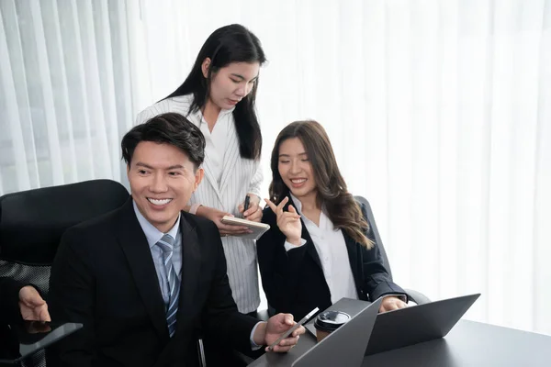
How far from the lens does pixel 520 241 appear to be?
7.11 ft

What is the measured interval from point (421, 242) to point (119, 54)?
6.01 feet

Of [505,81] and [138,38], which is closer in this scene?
[505,81]

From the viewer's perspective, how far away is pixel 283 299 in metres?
1.70

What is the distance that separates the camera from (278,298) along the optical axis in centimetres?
171

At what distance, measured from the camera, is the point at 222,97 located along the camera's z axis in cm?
178

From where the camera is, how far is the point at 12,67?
2223 millimetres

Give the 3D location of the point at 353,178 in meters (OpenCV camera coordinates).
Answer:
(0.40, -0.03, 2.56)

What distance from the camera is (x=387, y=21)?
7.58 ft

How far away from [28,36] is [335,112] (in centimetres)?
150

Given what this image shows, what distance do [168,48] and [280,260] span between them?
165 cm

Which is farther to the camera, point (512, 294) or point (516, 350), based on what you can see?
point (512, 294)

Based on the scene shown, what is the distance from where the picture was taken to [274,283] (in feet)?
5.68

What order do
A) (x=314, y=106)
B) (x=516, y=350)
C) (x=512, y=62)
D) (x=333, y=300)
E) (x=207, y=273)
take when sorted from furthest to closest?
(x=314, y=106)
(x=512, y=62)
(x=333, y=300)
(x=207, y=273)
(x=516, y=350)

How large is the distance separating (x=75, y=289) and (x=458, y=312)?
3.09 ft

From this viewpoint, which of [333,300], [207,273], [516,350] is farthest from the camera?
[333,300]

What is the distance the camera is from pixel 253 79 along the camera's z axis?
5.90ft

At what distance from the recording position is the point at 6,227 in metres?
1.35

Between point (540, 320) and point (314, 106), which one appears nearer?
point (540, 320)

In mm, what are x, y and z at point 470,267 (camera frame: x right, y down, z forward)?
(904, 389, 2293)

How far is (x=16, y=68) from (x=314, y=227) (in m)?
1.54

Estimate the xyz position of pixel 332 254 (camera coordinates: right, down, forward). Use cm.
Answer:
(21, 26, 180)

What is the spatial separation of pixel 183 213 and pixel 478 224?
4.64ft
